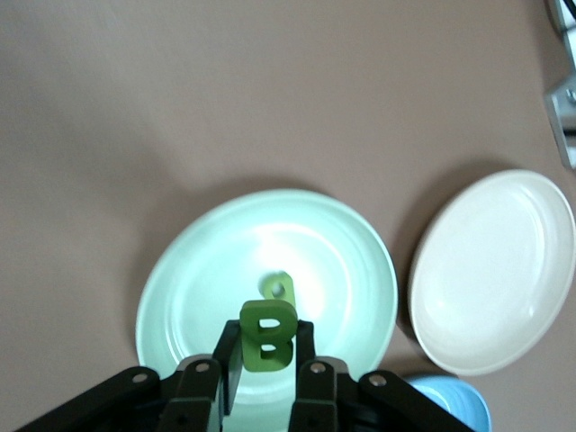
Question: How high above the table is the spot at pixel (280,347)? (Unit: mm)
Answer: 122

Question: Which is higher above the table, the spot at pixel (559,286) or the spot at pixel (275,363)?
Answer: spot at pixel (275,363)

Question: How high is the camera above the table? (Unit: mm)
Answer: 250

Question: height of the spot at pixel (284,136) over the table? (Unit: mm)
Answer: 0

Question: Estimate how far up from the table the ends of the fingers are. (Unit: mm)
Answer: 107

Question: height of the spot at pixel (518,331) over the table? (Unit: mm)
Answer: 16

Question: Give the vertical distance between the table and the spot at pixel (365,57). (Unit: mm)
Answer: 0

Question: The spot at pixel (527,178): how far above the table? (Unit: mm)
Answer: 19

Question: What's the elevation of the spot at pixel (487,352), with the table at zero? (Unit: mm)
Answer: 16

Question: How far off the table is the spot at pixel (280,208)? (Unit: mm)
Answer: 17

